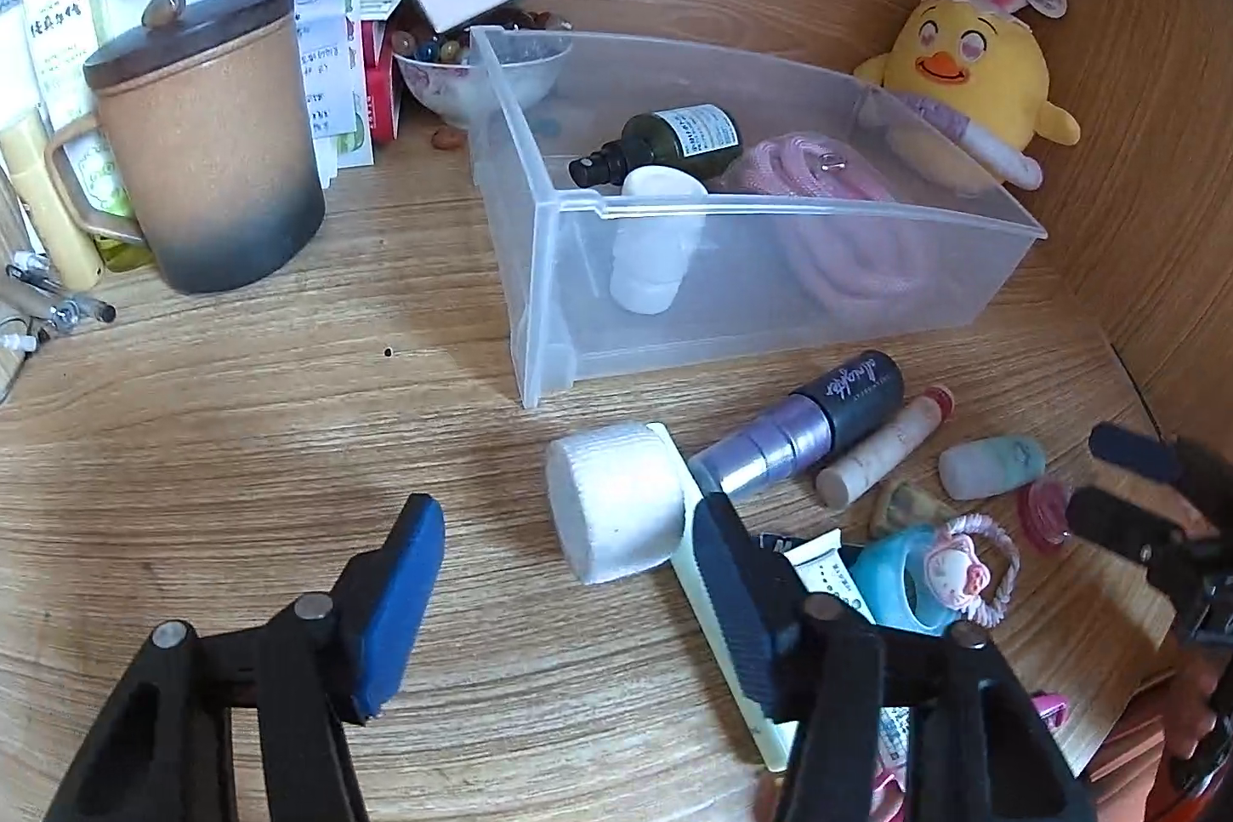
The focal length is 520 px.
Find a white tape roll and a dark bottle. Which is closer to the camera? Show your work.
White tape roll: pixel (614, 488), depth: about 11.2 cm
Dark bottle: pixel (699, 142), depth: about 22.4 cm
Comparison: 11.2 < 22.4
Closer to the camera: white tape roll
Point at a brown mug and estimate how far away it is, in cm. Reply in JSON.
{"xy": [203, 116], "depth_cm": 12.7}
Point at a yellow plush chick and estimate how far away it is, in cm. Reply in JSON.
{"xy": [963, 54], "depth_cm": 25.1}
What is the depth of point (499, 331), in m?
0.189
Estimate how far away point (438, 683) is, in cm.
11.2
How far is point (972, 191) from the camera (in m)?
0.210
